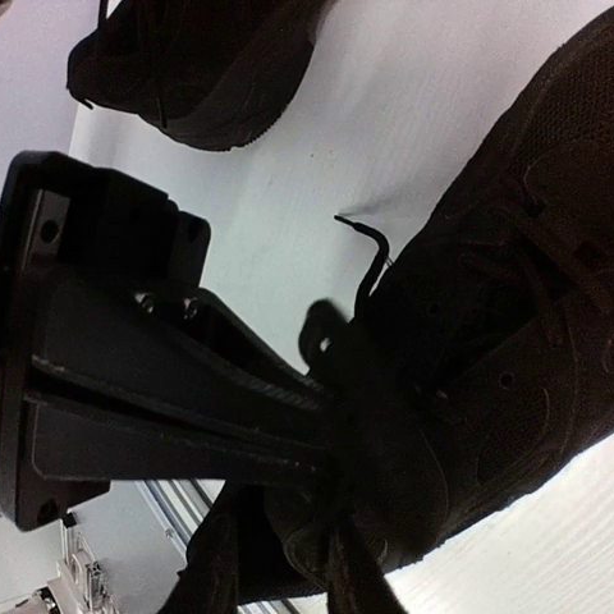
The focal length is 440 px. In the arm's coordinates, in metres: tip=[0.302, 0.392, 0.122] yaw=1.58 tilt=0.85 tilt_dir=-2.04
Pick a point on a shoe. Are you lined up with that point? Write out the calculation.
Shoe: at (209, 69)
Spot straight below the gripper: (483, 401)
Error right in the image ≈ -0.113 m
Error up in the image ≈ 0.158 m
Image right, in the arm's axes = (cos(yaw), sin(yaw)) = (cos(1.58), sin(1.58)) = (-0.009, 1.000)
Image up, in the arm's axes = (-sin(yaw), cos(yaw)) = (-1.000, -0.009)
Move = error right × image right + error up × image up = -0.113 × (-0.009, 1.000) + 0.158 × (-1.000, -0.009) = (-0.157, -0.114) m
New position = tip + move = (0.302, 0.392) + (-0.157, -0.114) = (0.145, 0.278) m
Distance to move = √((-0.157)² + (-0.114)²) = 0.194 m
Lined up (within 0.02 m)? 0.194 ≥ 0.02, so no
